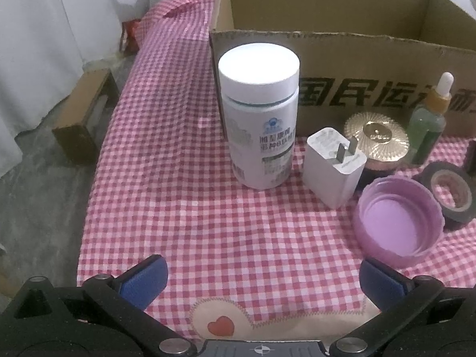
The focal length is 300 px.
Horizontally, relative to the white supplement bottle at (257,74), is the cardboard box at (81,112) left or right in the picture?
left
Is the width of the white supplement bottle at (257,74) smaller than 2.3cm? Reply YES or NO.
NO.
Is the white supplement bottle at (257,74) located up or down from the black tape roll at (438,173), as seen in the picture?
up
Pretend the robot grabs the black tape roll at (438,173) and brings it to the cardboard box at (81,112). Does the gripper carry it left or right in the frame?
left
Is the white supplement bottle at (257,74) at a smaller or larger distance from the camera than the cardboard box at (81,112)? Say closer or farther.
closer
